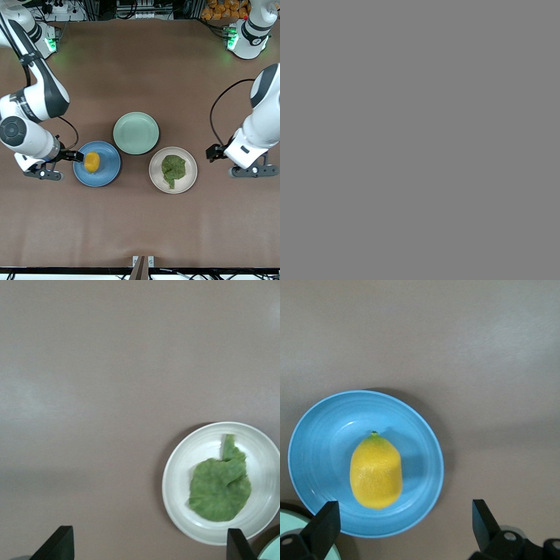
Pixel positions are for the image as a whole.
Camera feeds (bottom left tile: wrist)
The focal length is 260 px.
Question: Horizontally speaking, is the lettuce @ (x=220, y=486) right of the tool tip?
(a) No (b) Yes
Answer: b

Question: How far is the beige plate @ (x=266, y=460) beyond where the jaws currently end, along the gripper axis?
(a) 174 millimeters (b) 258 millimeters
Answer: b

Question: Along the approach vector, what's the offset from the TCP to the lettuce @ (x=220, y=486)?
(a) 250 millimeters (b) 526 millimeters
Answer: a

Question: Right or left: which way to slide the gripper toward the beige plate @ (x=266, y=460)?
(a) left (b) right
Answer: b

